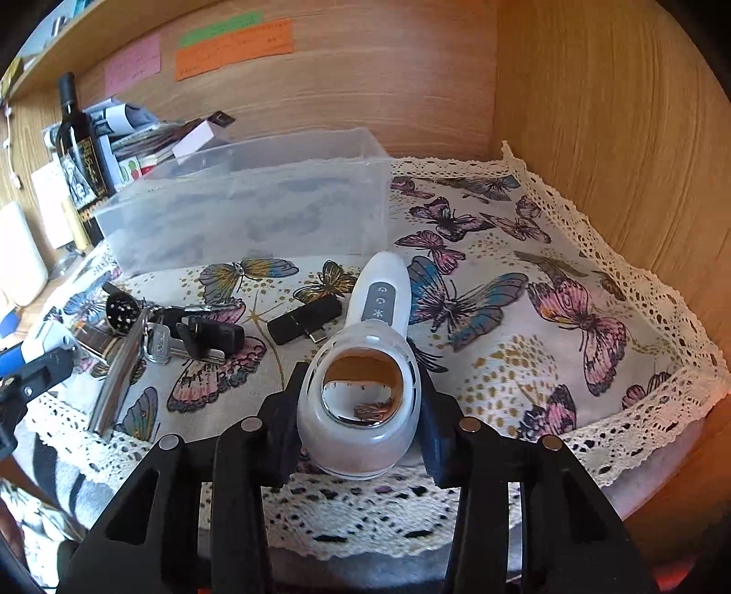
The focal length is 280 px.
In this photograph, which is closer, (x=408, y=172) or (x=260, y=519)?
(x=260, y=519)

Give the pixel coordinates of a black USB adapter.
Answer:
(304, 321)

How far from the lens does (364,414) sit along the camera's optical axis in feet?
0.26

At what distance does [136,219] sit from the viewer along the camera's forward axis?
166 millimetres

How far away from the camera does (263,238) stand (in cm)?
19.7

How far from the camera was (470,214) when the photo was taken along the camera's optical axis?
258mm

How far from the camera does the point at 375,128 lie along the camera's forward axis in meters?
0.38

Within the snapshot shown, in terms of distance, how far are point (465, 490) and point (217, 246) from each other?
0.22 meters

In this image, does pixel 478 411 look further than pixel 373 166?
No

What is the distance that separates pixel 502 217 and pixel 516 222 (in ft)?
0.05

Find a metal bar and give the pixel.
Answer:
(116, 379)

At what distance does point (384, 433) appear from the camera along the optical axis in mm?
76

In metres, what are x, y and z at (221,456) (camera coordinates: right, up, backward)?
(-0.036, -0.040, -0.059)

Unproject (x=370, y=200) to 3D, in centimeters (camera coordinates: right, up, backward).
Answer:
(0.8, 6.9, -18.2)

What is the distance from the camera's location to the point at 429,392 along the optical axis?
0.09 m

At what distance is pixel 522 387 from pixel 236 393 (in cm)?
13.5

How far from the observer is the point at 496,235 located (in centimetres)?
23.0

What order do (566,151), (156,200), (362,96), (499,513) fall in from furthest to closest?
(362,96) > (566,151) > (156,200) > (499,513)

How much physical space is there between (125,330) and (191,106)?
0.41m
